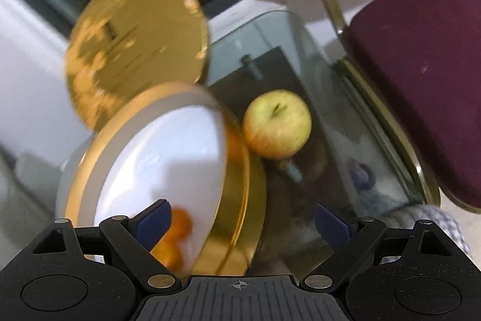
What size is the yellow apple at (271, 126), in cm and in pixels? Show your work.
Physical size ≈ 7.6 cm
Edge pixels: (244, 134), (310, 116)
Apparent size = √((310 - 244)² + (134 - 116)²) = 68 px
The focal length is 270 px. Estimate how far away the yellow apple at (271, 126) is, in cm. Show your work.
Depth = focal length · physical size / apparent size = 270 · 7.6 / 68 = 30.2 cm
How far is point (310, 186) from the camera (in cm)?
32.2
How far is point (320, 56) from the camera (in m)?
0.436
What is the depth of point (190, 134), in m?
0.412
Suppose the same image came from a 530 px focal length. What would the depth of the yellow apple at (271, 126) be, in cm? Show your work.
Depth = focal length · physical size / apparent size = 530 · 7.6 / 68 = 59.2 cm
